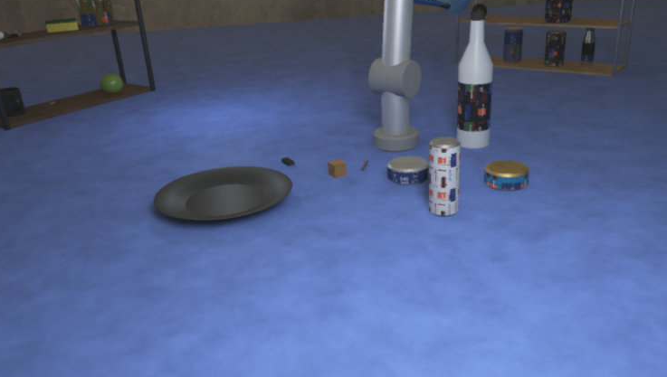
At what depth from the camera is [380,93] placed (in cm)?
137.6

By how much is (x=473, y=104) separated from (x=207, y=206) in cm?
63.0

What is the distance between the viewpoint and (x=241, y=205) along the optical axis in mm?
1137

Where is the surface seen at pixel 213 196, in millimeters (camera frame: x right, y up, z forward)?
(-239, -16, 1186)

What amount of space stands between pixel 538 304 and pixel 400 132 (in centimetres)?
67.0

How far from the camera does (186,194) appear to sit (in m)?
1.195

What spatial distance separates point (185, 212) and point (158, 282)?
0.783 feet

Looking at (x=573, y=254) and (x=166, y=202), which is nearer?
(x=573, y=254)

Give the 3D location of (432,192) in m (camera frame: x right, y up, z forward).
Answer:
(0.174, -0.006, 1.041)

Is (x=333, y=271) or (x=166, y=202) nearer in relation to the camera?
(x=333, y=271)

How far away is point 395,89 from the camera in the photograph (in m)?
1.328

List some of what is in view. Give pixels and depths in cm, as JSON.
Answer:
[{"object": "plate", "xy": [223, 193], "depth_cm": 120.0}, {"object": "can", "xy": [443, 176], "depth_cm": 101.6}, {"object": "cube", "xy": [337, 168], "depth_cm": 124.4}]

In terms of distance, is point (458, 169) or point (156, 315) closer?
point (156, 315)

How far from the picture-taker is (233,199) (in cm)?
116.7

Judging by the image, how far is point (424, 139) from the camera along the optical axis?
1.452 metres

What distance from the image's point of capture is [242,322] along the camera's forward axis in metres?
0.792

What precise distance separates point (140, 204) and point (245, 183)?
210 millimetres

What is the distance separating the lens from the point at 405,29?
1.307m
